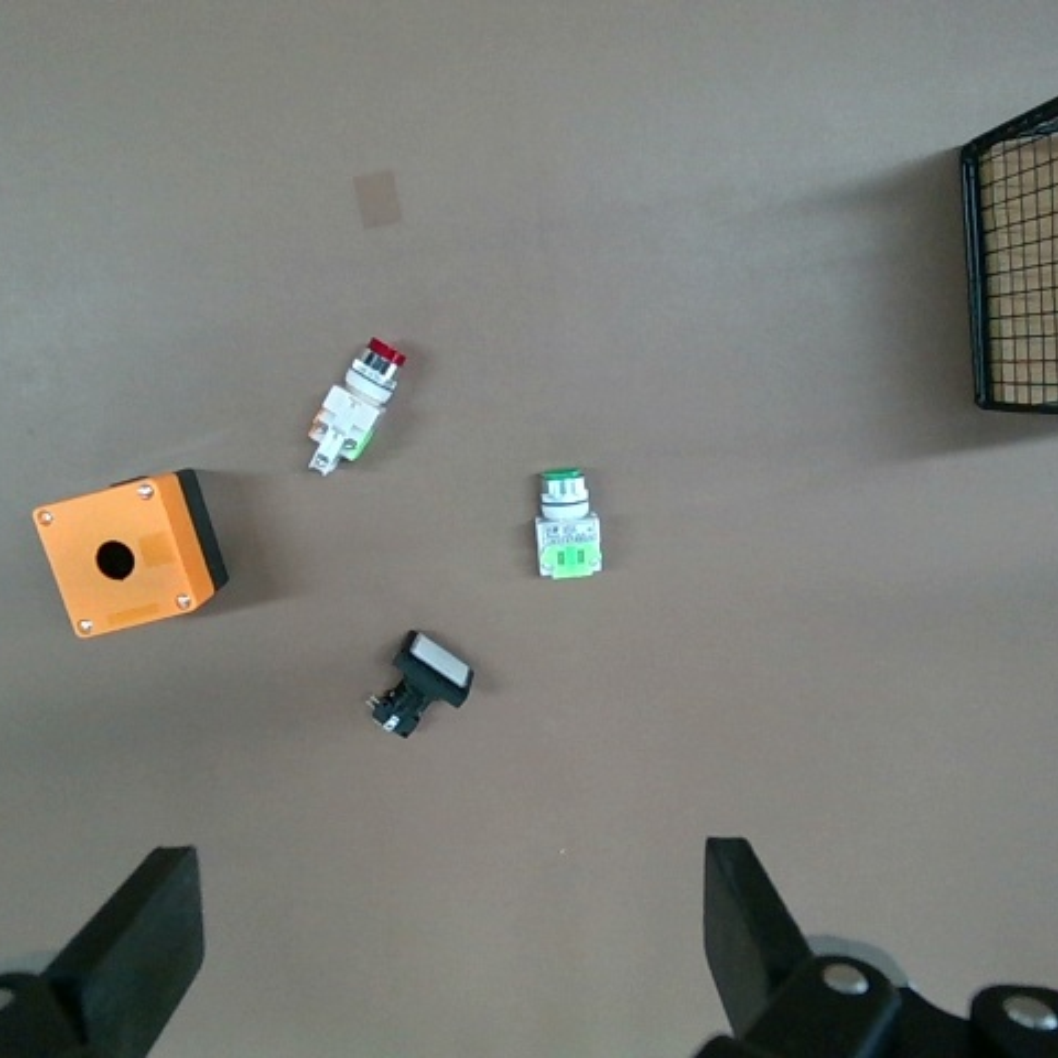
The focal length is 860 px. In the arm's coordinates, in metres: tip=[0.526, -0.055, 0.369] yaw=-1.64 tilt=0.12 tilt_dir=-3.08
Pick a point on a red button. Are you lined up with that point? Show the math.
Red button: at (353, 404)
Going straight down, the gripper lands at: (485, 516)
Error right in the picture: about -0.072 m
Error up in the picture: about 0.073 m
Picture right, in the arm's axes = (cos(yaw), sin(yaw)) = (cos(-1.64), sin(-1.64)) = (-0.069, -0.998)
Picture up, in the arm's axes = (-sin(yaw), cos(yaw)) = (0.998, -0.069)
Move = error right * picture right + error up * picture up = -0.072 * (-0.069, -0.998) + 0.073 * (0.998, -0.069) = (0.078, 0.067) m
Target = tip + move = (0.526, -0.055) + (0.078, 0.067) = (0.604, 0.012) m
Distance to move = sqrt(0.078^2 + 0.067^2) = 0.103 m
Lined up (within 0.02 m)? 0.103 >= 0.02, so no
